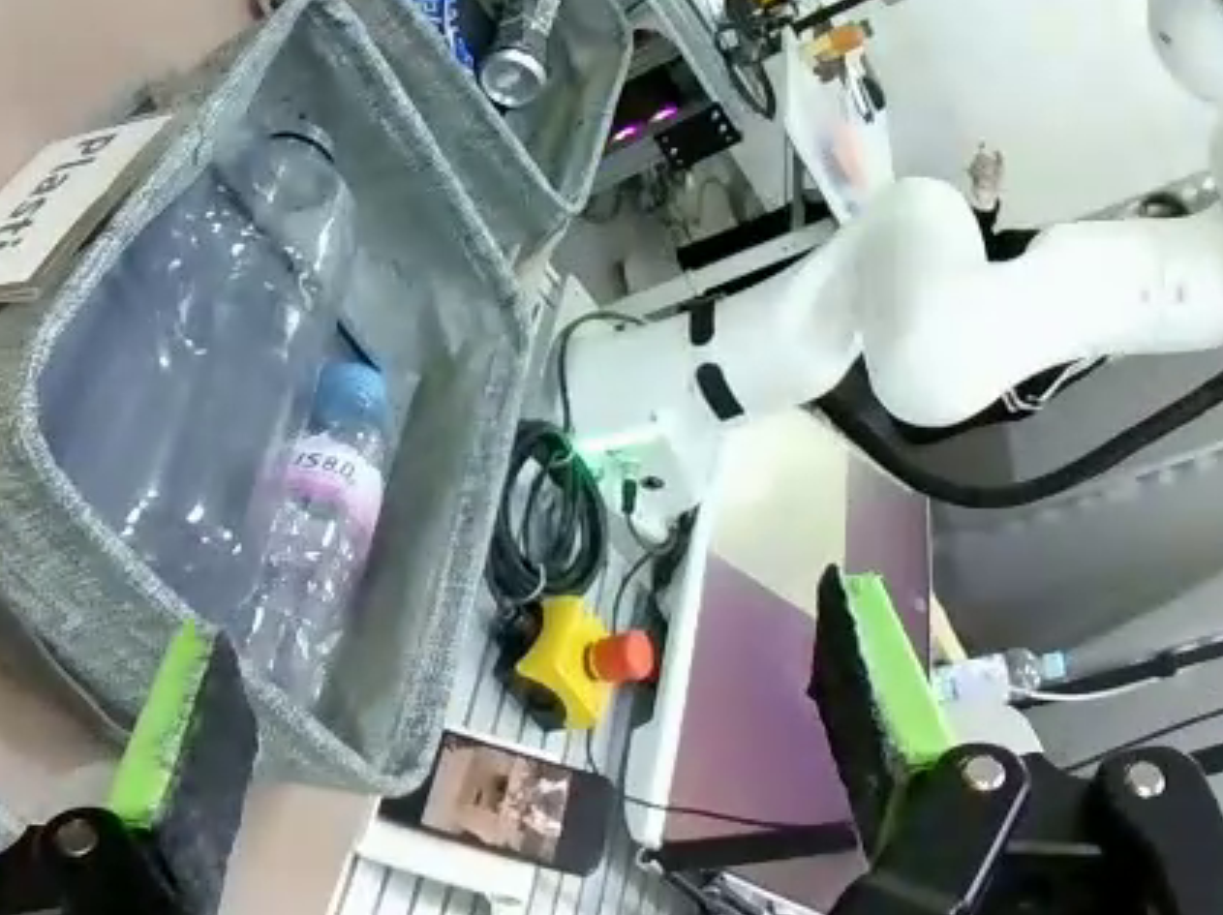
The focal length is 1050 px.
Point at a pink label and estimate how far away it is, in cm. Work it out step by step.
Position in the image: (329, 472)
Endpoints: (292, 451), (379, 509)
Apparent span = sqrt((379 - 292)^2 + (509 - 451)^2) = 105 px
Real span ≈ 4.5 cm
Distance = focal length * real span / apparent span = 1050 * 4.5 / 105 = 45.0 cm
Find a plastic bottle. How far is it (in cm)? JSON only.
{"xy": [289, 625], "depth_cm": 38.9}
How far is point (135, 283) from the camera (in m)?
0.441
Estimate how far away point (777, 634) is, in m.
0.995
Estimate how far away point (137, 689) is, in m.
0.319
